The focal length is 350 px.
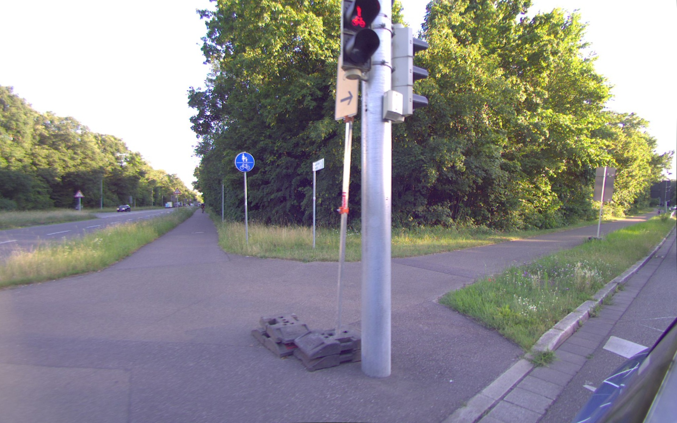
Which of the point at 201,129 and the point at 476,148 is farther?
the point at 201,129

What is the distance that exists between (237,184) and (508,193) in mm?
14801

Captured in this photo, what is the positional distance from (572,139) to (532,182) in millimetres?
2840

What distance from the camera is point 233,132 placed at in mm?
20755

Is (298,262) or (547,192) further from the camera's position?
(547,192)

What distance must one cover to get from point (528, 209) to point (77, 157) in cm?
8031

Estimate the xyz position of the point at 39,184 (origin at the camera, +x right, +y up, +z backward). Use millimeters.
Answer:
(-51676, 3886, -61352)

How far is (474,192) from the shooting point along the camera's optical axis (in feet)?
59.8

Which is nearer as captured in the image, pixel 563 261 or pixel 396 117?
pixel 396 117

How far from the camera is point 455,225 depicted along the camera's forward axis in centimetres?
1583

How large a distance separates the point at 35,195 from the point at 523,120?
75.6 meters

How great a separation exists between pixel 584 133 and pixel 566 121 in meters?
1.99

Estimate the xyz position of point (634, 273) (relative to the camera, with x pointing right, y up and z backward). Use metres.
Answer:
(6.89, -1.45, -8.03)

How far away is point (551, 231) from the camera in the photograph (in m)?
18.3

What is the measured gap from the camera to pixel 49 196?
71.1 metres

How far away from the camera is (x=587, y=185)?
2794cm

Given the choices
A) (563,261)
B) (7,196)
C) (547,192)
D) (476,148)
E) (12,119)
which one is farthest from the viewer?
(7,196)

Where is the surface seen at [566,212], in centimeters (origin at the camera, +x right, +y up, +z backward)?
(1715, -34, -2580)

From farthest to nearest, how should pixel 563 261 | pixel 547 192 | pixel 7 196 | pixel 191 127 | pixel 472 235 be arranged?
pixel 7 196
pixel 191 127
pixel 547 192
pixel 472 235
pixel 563 261

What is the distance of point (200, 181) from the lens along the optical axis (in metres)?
41.3

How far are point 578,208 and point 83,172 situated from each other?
81931mm

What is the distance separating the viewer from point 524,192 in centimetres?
1956

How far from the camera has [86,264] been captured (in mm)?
7811
